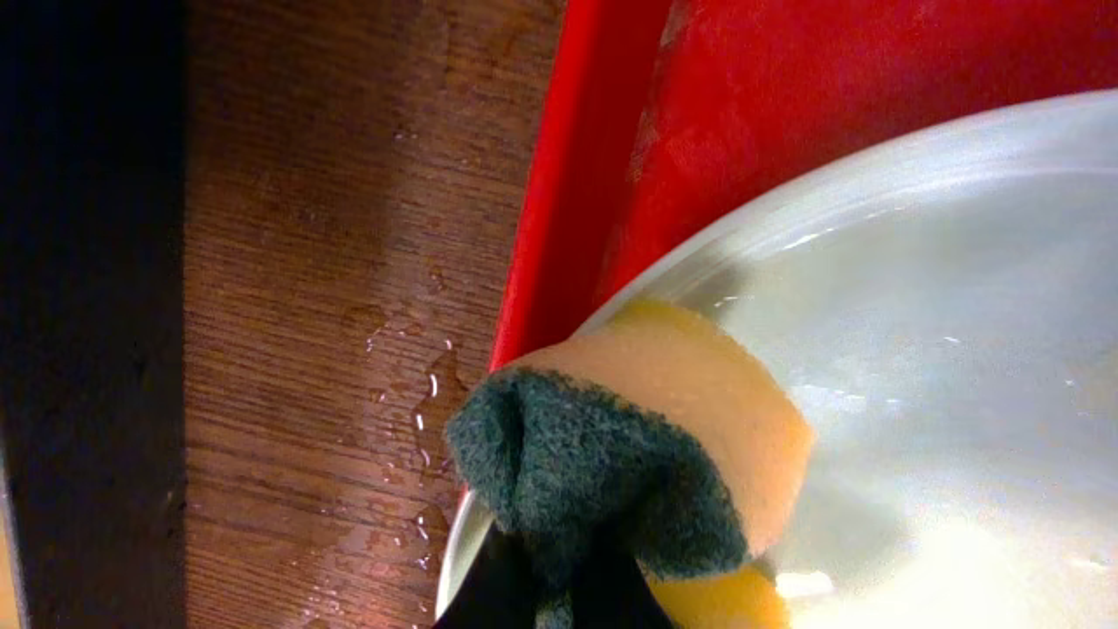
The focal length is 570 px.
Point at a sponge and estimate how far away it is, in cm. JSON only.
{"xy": [631, 439], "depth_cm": 7.0}
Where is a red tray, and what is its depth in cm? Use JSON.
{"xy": [717, 95], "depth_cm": 9.1}
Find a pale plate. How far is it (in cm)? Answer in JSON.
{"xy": [905, 278], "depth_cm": 9.2}
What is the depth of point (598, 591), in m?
0.061
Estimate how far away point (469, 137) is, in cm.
9.9
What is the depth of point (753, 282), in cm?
9.5
